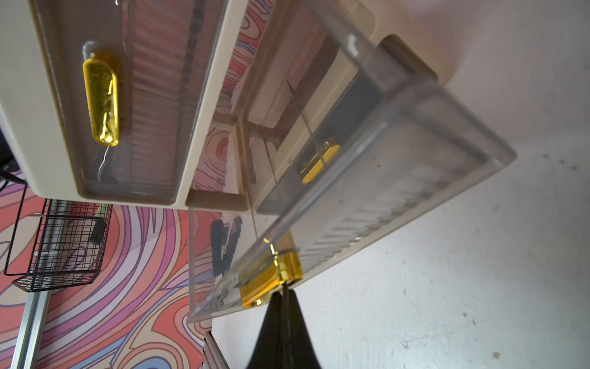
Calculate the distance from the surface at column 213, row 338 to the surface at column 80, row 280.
13.4 inches.

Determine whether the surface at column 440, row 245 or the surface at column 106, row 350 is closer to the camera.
The surface at column 440, row 245.

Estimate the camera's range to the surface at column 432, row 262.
6.2 inches.

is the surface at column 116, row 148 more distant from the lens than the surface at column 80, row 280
No.

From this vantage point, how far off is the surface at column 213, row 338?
21.7 inches.

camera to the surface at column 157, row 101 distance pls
4.9 inches.

